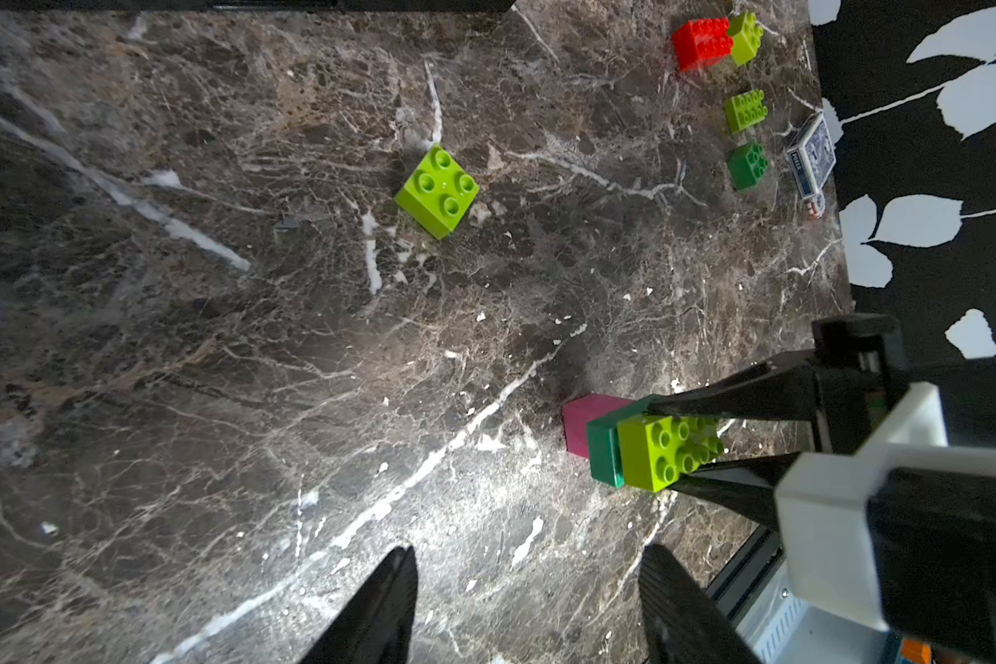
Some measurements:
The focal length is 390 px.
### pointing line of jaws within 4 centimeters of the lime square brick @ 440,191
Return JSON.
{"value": false}

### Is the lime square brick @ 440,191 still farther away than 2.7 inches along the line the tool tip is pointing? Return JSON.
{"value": true}

